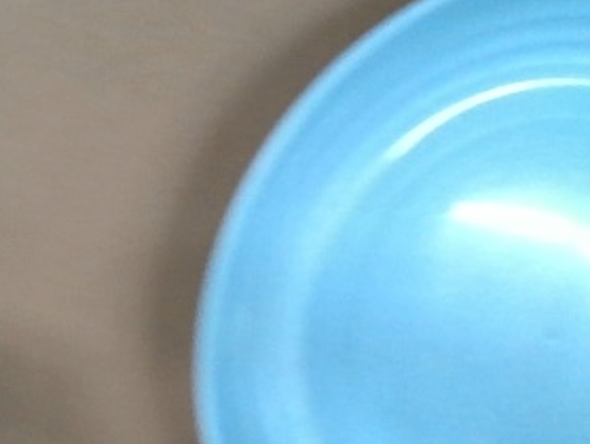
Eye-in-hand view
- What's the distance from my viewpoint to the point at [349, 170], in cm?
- About 21.4 centimeters from the camera.
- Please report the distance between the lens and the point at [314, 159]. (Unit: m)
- Roughly 0.206 meters.
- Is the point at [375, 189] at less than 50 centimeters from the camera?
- Yes
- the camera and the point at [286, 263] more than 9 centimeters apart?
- Yes
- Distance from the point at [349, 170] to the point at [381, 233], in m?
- The distance is about 0.020 meters.
